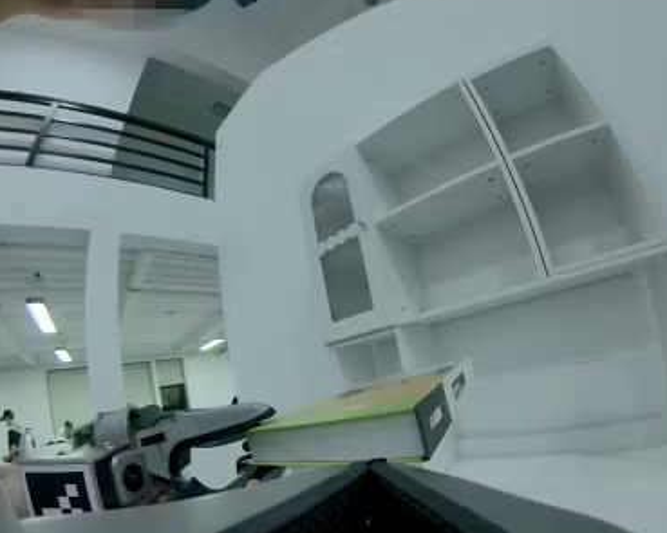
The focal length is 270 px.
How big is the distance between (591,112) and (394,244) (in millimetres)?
685

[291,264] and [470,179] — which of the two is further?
[291,264]

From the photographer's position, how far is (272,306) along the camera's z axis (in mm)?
1641

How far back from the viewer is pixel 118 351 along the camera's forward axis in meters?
1.58

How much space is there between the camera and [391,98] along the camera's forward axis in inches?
47.04

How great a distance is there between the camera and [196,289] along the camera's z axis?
3.32 metres

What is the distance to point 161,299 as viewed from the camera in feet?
10.89

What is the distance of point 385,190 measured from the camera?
0.99m

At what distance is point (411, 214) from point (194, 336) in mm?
5253

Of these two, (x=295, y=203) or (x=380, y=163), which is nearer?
(x=380, y=163)

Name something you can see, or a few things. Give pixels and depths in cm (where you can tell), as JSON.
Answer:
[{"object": "open shelves", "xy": [517, 217]}, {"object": "book", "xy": [356, 425], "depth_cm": 13.9}]

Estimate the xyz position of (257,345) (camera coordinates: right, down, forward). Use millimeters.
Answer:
(-504, 504, 1719)

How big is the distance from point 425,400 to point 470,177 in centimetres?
66.7

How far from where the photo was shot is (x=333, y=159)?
3.252 feet

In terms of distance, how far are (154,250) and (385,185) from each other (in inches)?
83.56

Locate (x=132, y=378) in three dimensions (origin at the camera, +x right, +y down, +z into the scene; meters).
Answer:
(-4.554, 2.270, 5.165)

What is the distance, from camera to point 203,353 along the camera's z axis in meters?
5.96

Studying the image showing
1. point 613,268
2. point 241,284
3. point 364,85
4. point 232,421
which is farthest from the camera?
point 241,284
